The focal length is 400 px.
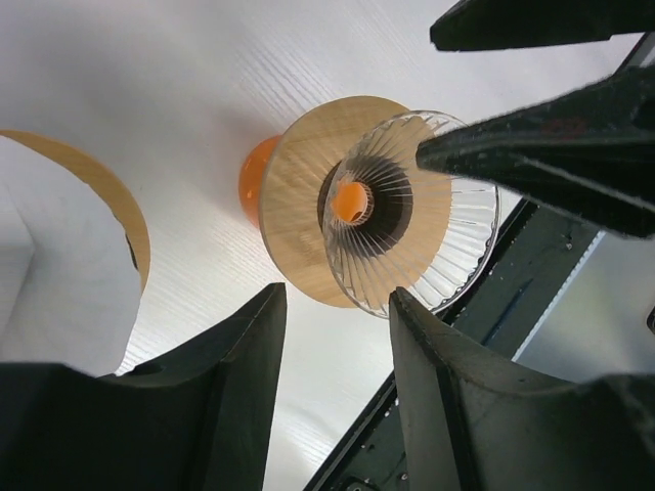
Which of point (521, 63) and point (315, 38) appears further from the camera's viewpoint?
point (521, 63)

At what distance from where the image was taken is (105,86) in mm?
279

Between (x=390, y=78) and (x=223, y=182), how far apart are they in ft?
0.590

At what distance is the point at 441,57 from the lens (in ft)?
1.260

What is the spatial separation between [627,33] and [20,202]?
9.42 inches

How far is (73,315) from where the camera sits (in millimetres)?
171

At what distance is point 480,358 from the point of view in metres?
0.082

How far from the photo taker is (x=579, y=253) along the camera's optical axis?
52.2 cm

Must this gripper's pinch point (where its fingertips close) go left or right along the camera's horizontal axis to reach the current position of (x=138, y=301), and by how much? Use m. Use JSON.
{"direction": "left", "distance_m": 0.076}

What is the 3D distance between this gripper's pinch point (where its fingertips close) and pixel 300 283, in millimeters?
71

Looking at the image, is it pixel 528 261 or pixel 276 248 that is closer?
pixel 276 248

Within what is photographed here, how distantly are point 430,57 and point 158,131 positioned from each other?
0.256 meters

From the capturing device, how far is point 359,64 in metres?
0.352

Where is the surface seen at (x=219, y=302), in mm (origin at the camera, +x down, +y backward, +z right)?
(48, -345, -98)

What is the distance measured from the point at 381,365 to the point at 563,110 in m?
0.370

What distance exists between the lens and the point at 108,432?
0.144 feet

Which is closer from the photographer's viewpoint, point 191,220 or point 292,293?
point 191,220

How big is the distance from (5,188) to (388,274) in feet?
0.593

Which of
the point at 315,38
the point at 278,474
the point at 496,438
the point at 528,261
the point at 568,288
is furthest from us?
the point at 568,288

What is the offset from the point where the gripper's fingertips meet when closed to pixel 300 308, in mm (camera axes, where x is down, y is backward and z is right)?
(40, -229, -32)

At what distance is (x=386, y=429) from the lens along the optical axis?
453 mm

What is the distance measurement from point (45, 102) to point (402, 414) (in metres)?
0.299

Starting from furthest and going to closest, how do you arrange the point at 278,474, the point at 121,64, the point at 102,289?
the point at 278,474 → the point at 121,64 → the point at 102,289

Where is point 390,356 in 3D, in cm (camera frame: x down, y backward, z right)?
(12.0, -43.6, 6.3)

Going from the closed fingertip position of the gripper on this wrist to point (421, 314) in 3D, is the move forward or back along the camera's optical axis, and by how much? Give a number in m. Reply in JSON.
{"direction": "back", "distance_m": 0.037}

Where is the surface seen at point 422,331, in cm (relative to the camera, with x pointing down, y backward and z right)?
(2.1, -9.9, 2.2)

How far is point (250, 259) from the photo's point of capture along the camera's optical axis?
34.8 centimetres
